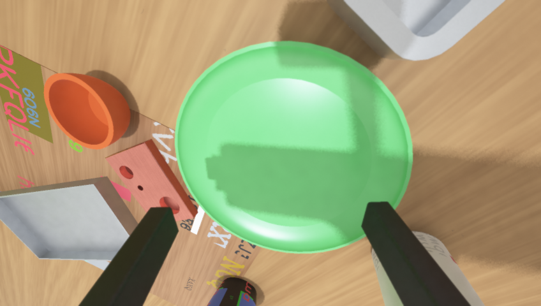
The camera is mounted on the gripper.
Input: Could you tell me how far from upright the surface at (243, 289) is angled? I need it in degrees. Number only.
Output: 13
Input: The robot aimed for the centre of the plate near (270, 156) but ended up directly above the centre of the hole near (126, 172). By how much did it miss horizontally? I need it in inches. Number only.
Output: 6
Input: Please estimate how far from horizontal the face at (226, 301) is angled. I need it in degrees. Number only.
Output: 81
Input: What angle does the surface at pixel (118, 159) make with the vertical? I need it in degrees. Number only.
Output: 90
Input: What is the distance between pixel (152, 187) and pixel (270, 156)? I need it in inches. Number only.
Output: 5
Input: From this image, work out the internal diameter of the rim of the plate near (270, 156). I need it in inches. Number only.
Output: 6
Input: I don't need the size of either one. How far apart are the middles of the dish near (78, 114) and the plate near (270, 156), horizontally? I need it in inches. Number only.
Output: 6
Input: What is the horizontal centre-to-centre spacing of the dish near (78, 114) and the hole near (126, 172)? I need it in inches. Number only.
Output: 2
